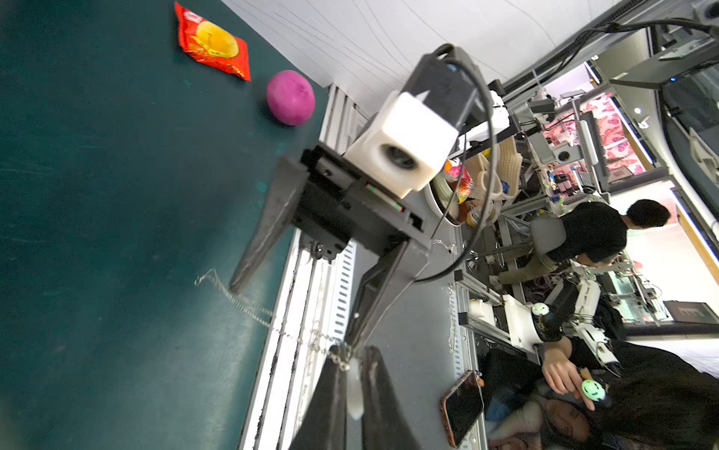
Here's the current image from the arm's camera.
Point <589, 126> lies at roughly 0.47m from the camera.
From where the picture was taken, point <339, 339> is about 0.39m away.
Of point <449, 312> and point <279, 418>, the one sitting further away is point <449, 312>.
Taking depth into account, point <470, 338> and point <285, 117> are 0.67m apart.
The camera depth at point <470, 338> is 0.67m.
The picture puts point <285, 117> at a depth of 0.42m.
